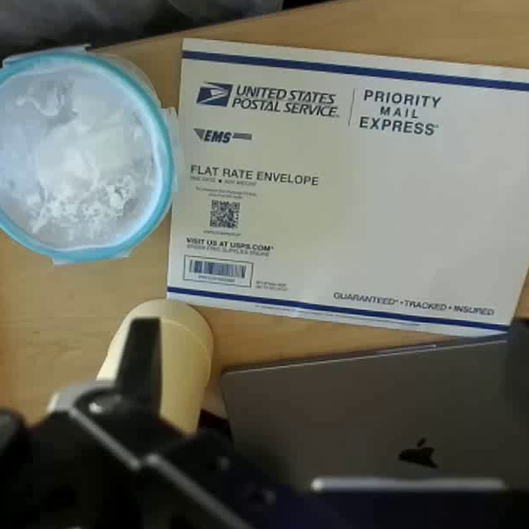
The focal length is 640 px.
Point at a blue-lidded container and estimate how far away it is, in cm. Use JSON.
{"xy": [69, 139], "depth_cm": 47.7}
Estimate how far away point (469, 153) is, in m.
0.519
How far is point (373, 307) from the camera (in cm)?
57.9
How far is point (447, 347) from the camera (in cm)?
58.4
